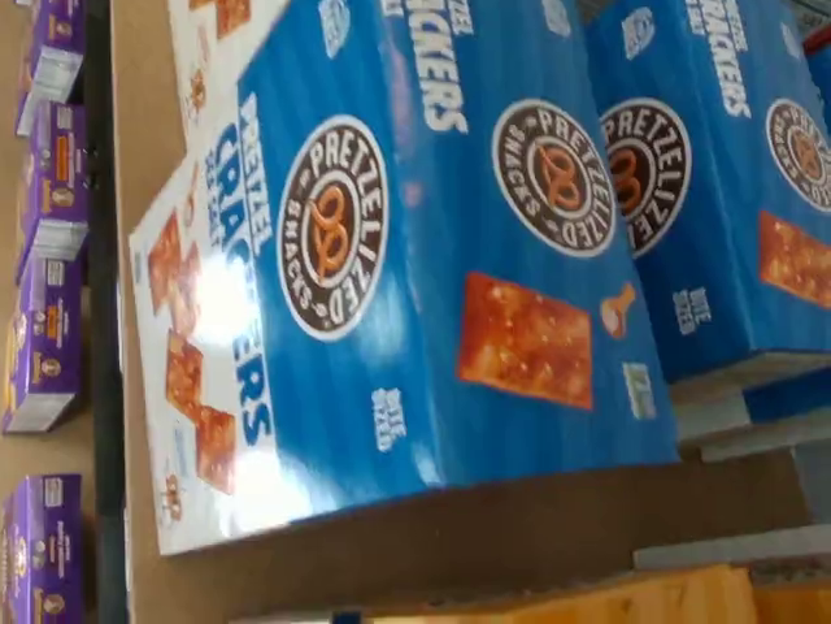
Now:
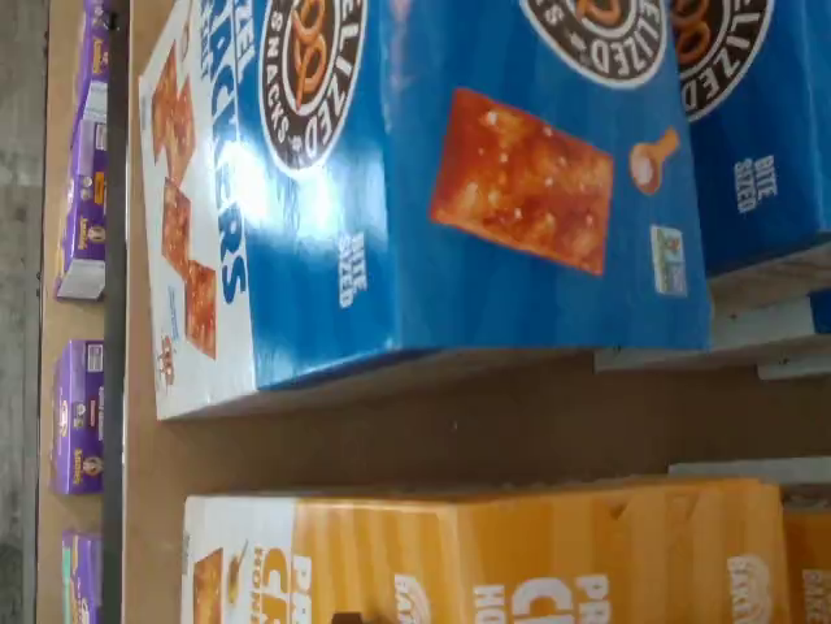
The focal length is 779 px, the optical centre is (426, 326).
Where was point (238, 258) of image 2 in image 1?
[261, 404]
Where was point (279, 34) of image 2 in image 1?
[297, 219]
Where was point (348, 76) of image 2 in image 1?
[372, 261]
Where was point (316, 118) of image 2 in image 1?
[340, 291]
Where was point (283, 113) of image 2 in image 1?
[305, 284]
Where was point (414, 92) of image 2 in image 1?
[435, 278]
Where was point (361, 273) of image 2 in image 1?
[399, 423]
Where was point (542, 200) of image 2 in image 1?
[540, 354]
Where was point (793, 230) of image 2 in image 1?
[729, 349]
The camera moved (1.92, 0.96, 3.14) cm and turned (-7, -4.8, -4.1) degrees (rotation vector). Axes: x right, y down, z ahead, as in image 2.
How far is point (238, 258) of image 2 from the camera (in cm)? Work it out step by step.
In image 1: (261, 404)
Lens distortion: small
Corrected for the turn = (261, 404) rotated by (7, 4.8, 4.1) degrees = (327, 299)
Disparity in x = 327 - 238 = 89 px
Pixels from centre = 327 - 426 = -99 px
Depth = (focal length * move right - pixels from centre * move ahead) / disparity = (779 * 1.92 - (-99) * 3.14) / 89 = (1495.68 - (-310.86)) / 89 = 1806.54 / 89 = 20.3 cm
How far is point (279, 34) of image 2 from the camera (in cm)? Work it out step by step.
In image 1: (297, 219)
Lens distortion: small
Corrected for the turn = (297, 219) rotated by (7, 4.8, 4.1) degrees = (372, 115)
Disparity in x = 372 - 279 = 93 px
Pixels from centre = 372 - 426 = -54 px
Depth = (focal length * move right - pixels from centre * move ahead) / disparity = (779 * 1.92 - (-54) * 3.14) / 93 = (1495.68 - (-169.56)) / 93 = 1665.24 / 93 = 17.9 cm
